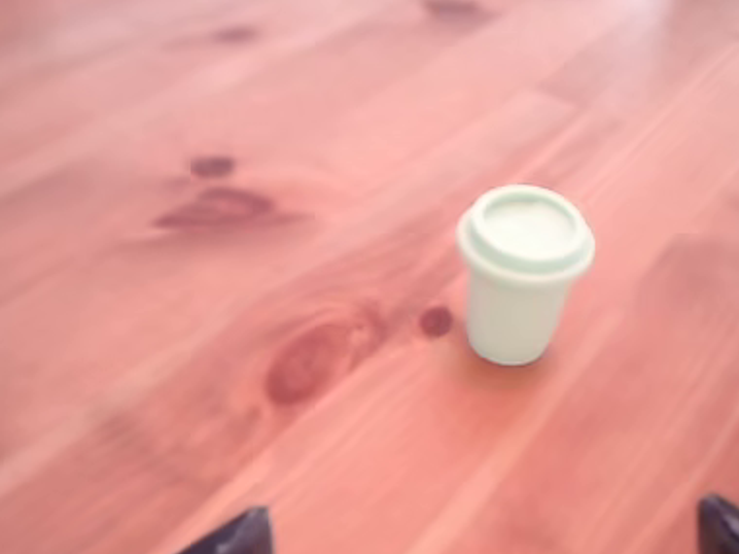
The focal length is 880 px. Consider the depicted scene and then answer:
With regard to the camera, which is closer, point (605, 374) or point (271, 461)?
point (271, 461)

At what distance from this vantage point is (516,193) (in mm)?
238

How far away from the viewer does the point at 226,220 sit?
0.296 meters

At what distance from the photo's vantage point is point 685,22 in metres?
0.436

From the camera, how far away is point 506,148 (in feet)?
1.109

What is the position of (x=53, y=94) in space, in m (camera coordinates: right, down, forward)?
(-0.120, -0.069, 0.355)

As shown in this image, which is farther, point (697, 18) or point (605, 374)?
point (697, 18)

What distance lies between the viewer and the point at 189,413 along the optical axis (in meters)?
0.230

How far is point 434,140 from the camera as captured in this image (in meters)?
0.340

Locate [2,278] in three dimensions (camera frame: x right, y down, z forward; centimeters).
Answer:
(-10.7, 0.1, 26.9)

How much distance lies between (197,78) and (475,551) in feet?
0.795

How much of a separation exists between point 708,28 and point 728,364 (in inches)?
9.58

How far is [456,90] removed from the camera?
1.222ft

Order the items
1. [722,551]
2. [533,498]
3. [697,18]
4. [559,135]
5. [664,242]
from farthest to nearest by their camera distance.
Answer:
[697,18] > [559,135] > [664,242] > [533,498] > [722,551]

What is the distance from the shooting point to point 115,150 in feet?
1.070

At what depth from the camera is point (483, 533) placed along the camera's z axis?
7.98 inches

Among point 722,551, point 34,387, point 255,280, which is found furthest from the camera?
point 255,280

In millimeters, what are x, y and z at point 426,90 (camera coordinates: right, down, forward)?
(24, -78, 371)

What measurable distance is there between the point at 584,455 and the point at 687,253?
0.334 feet

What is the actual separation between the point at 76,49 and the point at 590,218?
22.5 cm

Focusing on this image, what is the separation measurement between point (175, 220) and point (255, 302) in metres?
0.049

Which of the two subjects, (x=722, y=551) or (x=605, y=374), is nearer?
(x=722, y=551)

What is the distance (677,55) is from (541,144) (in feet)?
0.370
